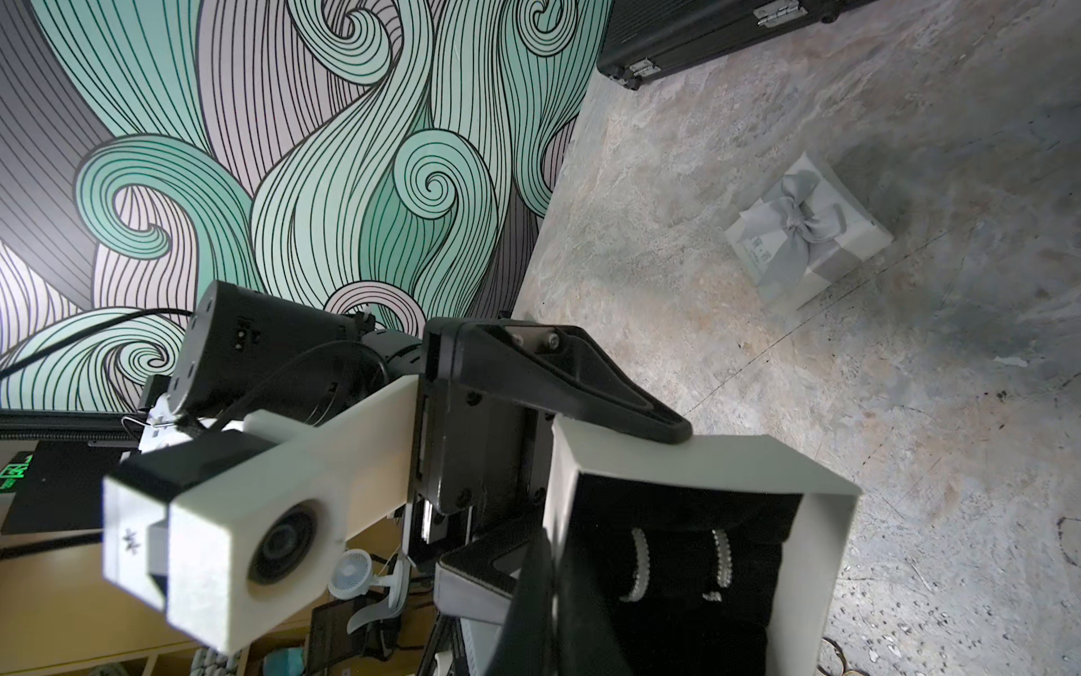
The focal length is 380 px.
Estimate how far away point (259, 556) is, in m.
0.088
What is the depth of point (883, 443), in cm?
22.9
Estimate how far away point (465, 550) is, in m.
0.153
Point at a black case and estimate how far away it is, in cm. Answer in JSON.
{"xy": [662, 36], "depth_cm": 36.8}
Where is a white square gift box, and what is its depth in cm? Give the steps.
Position in the image: (805, 233)
Edges: (762, 197), (837, 279)
Apparent size = sqrt((837 - 762)**2 + (279 - 197)**2) = 111 px
True size ~ 7.1 cm
Distance = focal length * true size / apparent size = 380 * 7.1 / 111 = 24.3 cm
